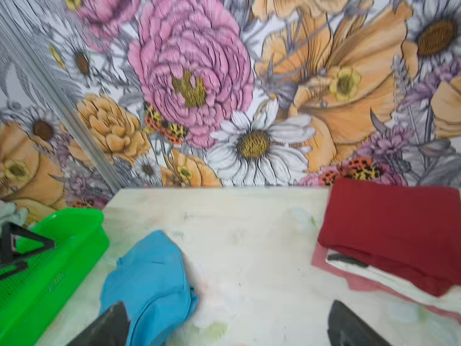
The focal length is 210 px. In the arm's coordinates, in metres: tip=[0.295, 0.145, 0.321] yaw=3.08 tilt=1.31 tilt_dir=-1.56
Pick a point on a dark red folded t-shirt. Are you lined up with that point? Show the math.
Dark red folded t-shirt: at (396, 232)
Going straight down, the gripper lands: below the picture
Offset right in the picture ≈ 0.258 m
Offset up in the picture ≈ 0.199 m
Picture right, in the arm's axes = (cos(yaw), sin(yaw)) = (cos(3.08), sin(3.08)) = (-0.998, 0.062)
Picture up, in the arm's axes = (-sin(yaw), cos(yaw)) = (-0.062, -0.998)
Move = offset right × picture right + offset up × picture up = 0.258 × (-0.998, 0.062) + 0.199 × (-0.062, -0.998) = (-0.270, -0.183) m
Target = tip + move = (0.295, 0.145) + (-0.270, -0.183) = (0.025, -0.038) m
Distance to move = √((-0.270)² + (-0.183)²) = 0.326 m
Lined up (within 0.02 m)? 0.326 ≥ 0.02, so no
